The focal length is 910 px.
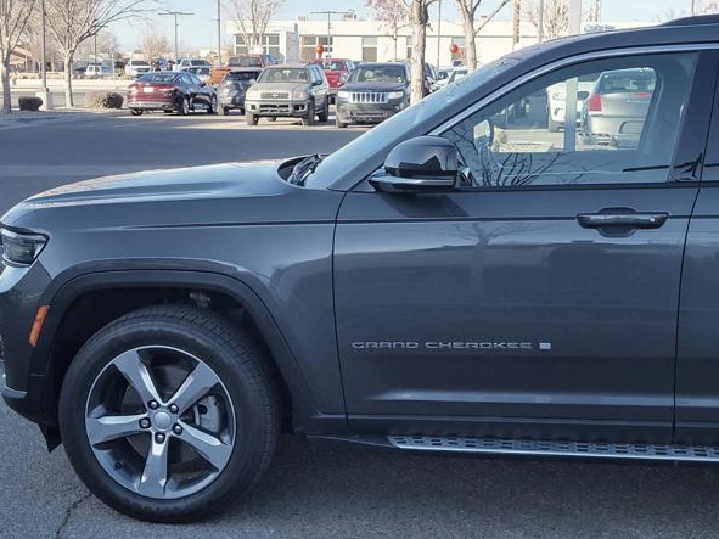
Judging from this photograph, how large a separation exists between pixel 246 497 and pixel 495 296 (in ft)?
4.37

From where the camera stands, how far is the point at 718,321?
10.5ft

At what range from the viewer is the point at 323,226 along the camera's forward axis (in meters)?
3.42

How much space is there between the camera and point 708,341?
3230 mm

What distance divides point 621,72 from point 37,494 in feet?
9.81

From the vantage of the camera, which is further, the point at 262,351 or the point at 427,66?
the point at 427,66

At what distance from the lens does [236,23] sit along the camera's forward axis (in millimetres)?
75363

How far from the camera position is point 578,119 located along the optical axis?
3.57m

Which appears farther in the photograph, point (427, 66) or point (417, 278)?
point (427, 66)

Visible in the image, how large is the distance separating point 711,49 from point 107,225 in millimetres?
2378

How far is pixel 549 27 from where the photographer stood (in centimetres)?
4826

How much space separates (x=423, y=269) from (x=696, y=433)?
3.82 feet

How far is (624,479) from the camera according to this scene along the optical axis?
13.4ft

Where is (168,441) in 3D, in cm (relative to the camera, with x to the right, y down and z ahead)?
(-76, 68, 363)

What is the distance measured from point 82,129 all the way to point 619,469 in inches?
889

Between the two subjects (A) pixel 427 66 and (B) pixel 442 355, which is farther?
(A) pixel 427 66

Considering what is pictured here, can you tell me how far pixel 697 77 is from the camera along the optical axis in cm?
335

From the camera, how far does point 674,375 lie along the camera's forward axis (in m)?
3.29

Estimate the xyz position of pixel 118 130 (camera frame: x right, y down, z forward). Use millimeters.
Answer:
(-6370, -3668, 24174)

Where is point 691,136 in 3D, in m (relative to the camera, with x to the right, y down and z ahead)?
(1.22, -0.49, 3.34)

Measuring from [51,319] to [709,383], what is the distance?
8.20 feet
